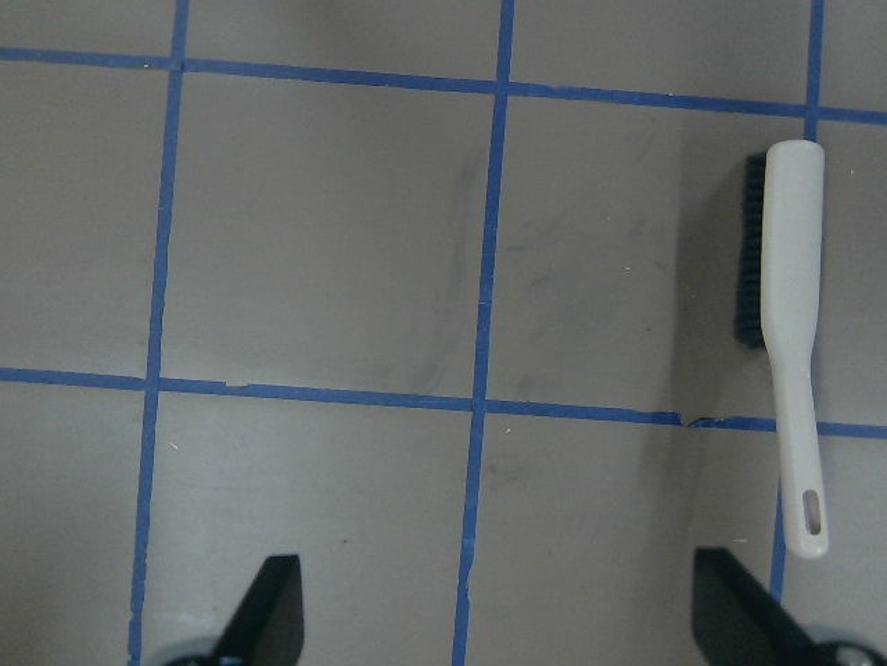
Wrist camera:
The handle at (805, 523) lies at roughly 0.406 metres from the camera.
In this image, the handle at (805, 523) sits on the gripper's right.
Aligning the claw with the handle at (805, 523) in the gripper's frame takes 0.216 metres to the right and 0.086 metres down.
